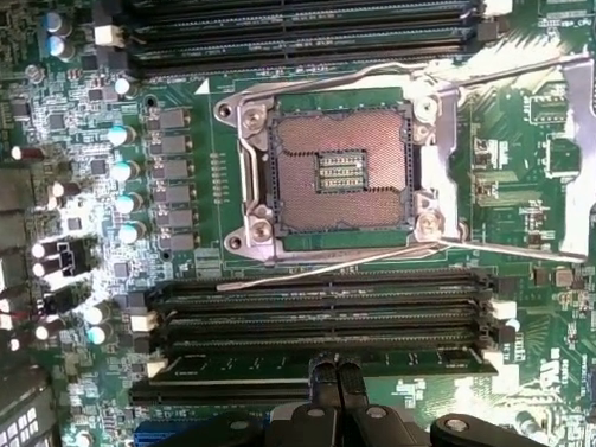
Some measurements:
What's the depth to the point at (111, 292)?
0.212 metres
Work out how far the point at (178, 70) is from the point at (111, 292).
0.103 metres
distance the point at (173, 104) and the point at (422, 27)
0.106 metres
How far off is the point at (143, 350) from the point at (324, 302)?
0.078 metres
What distance separates the point at (173, 104) from the camera?
0.200 metres
depth of the point at (324, 302)
0.201 metres
how far away is the point at (143, 350) from the camera in this shot
0.193 metres
